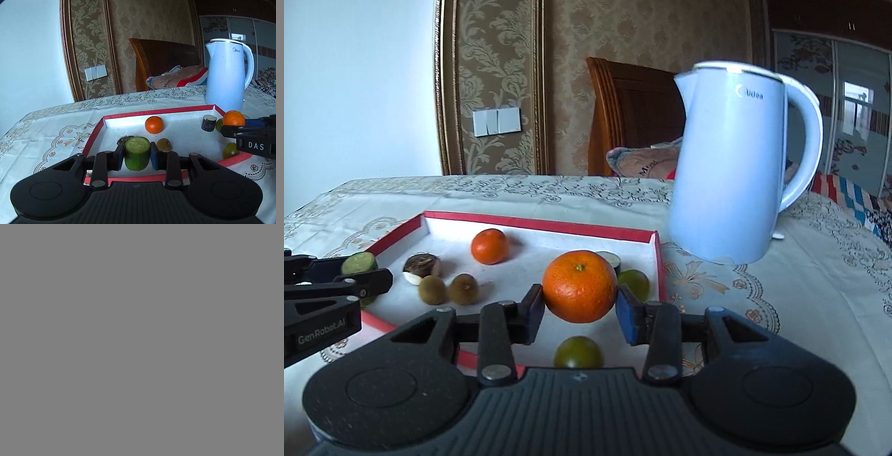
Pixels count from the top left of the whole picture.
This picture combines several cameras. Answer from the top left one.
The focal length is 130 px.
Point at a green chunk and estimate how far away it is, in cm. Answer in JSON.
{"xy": [137, 153], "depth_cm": 13.1}
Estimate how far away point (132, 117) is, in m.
0.336
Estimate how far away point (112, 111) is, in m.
0.441
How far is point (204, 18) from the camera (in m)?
2.471
